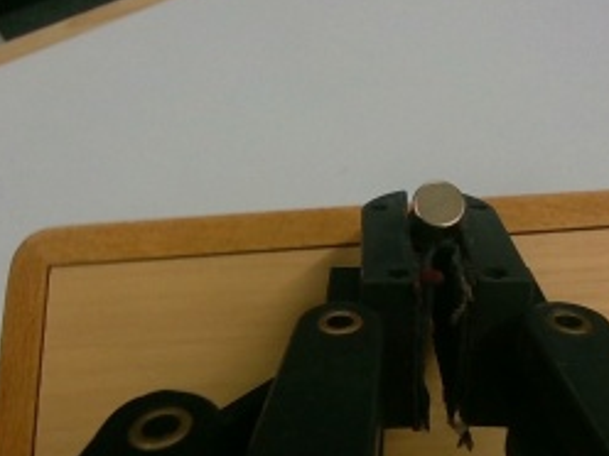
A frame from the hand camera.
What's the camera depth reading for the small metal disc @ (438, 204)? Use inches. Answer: About 3.6 inches
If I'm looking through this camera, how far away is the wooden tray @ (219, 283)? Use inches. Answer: About 4.3 inches
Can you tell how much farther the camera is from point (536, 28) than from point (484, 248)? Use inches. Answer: About 7.3 inches
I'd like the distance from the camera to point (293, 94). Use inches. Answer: About 9.8 inches
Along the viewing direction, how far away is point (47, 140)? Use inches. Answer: About 9.5 inches
